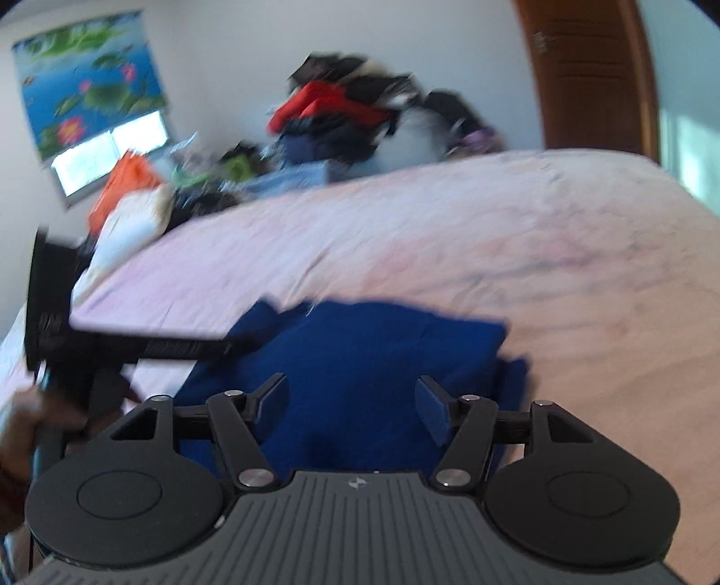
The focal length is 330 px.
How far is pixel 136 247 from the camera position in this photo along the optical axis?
84.8 centimetres

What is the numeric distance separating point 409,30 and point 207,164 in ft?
5.787

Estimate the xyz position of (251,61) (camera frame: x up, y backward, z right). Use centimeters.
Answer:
(198.9, -215.3, -86.4)

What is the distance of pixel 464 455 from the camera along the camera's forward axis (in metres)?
0.064

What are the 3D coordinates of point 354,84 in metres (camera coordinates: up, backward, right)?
(1.284, -1.683, -0.008)

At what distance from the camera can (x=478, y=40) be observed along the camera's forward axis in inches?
61.80

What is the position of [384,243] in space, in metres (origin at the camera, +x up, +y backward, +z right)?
(0.073, -0.411, 0.035)

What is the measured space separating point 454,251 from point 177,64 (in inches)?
127.04

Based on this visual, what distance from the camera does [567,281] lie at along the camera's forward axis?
9.65 inches

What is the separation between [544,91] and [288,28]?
6.275ft

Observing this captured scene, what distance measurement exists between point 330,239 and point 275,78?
2.506m

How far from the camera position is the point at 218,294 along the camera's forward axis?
0.443 meters

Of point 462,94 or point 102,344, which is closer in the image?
point 102,344

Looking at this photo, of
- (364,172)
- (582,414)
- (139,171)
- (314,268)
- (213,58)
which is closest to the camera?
(582,414)

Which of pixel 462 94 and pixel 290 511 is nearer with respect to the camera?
pixel 290 511

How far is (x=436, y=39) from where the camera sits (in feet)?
5.460

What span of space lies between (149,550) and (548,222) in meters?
0.407

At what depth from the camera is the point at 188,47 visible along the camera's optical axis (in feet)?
7.074

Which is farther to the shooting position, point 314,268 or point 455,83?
point 455,83

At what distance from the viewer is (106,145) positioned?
1.784m

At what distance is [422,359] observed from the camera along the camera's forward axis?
0.189 metres

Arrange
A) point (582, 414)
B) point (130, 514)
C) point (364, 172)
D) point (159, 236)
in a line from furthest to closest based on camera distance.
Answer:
1. point (364, 172)
2. point (159, 236)
3. point (582, 414)
4. point (130, 514)

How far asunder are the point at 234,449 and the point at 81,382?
0.183 meters
